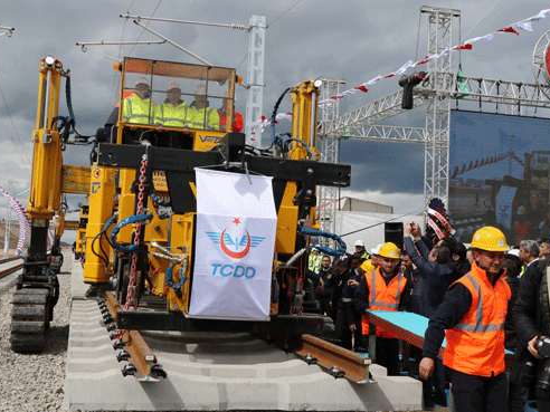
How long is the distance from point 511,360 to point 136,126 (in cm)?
497

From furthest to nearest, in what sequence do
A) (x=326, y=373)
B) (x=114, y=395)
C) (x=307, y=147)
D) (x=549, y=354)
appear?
(x=307, y=147) > (x=326, y=373) > (x=114, y=395) > (x=549, y=354)

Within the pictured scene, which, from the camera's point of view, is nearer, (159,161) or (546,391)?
(546,391)

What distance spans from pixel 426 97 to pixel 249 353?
21579mm

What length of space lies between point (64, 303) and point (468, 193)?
19.0m

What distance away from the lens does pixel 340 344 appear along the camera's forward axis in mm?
8982

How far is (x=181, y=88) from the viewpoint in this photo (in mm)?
7938

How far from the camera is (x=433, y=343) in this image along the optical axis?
13.5ft

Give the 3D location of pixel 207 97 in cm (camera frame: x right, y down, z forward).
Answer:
(-90, -144, 803)

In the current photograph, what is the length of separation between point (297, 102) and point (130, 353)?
469 centimetres

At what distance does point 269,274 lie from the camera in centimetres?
539

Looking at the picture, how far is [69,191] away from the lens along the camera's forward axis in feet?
30.6

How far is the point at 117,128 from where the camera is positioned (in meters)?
7.52

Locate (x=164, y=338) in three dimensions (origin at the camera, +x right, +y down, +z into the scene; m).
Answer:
(-1.24, 1.49, 6.75)

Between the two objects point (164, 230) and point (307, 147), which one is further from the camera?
point (307, 147)

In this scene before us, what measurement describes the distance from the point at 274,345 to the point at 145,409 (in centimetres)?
238

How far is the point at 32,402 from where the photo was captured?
5700 millimetres

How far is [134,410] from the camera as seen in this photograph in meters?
4.45

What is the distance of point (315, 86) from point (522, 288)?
533 cm

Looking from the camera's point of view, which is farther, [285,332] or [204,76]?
[204,76]

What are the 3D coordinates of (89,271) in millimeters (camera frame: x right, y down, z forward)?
(-2546, 907, 8243)

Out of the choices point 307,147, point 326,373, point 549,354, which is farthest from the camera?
point 307,147

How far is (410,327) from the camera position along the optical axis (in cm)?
580
